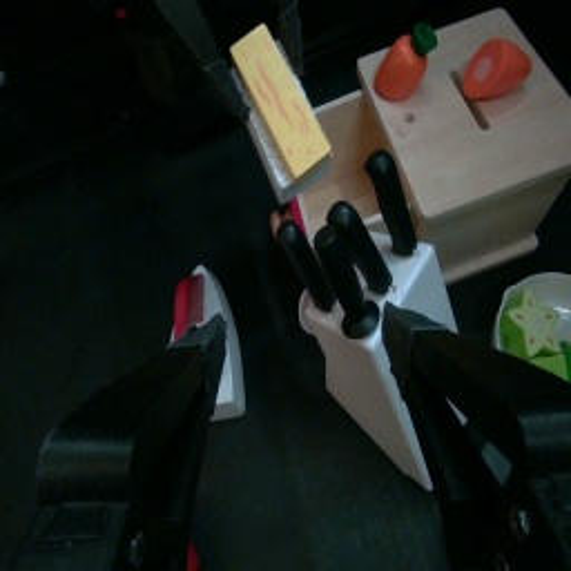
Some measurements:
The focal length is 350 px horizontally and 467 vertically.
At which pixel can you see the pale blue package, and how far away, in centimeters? no pale blue package visible
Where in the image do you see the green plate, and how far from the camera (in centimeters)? not in view
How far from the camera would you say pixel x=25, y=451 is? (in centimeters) around 30.7 centimetres
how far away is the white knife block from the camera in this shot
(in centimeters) around 21.6 centimetres
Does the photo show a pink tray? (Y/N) N
